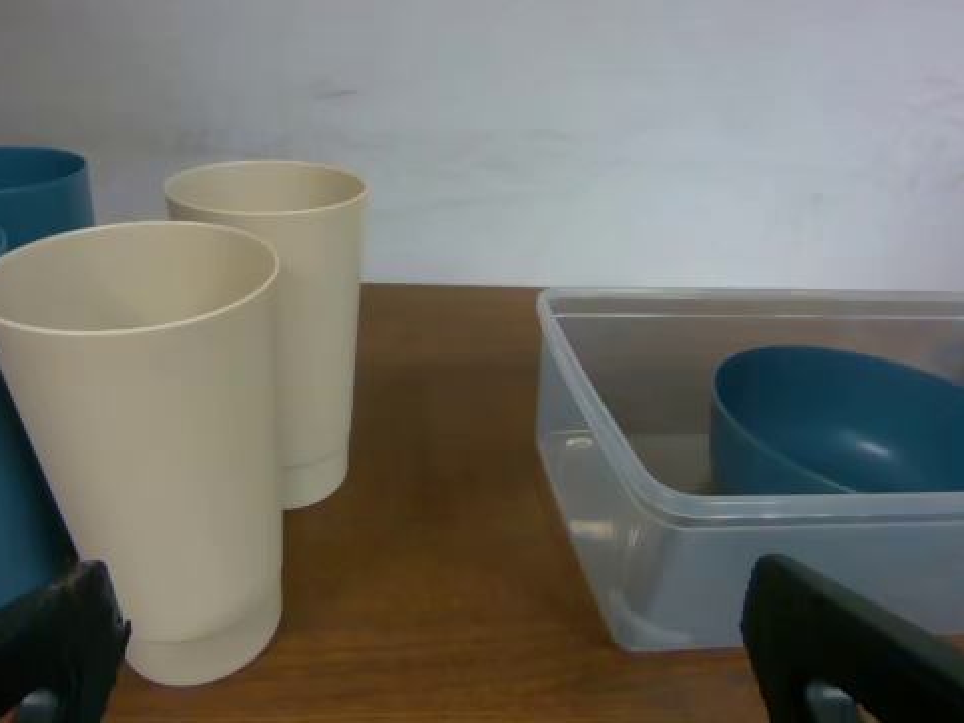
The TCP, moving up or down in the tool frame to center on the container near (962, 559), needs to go 11.3 cm down.
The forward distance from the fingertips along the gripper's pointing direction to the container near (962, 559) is 12.8 cm.
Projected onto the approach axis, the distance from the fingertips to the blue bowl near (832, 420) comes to 27.7 cm.
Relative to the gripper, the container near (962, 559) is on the right.
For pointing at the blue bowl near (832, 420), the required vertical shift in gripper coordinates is down.
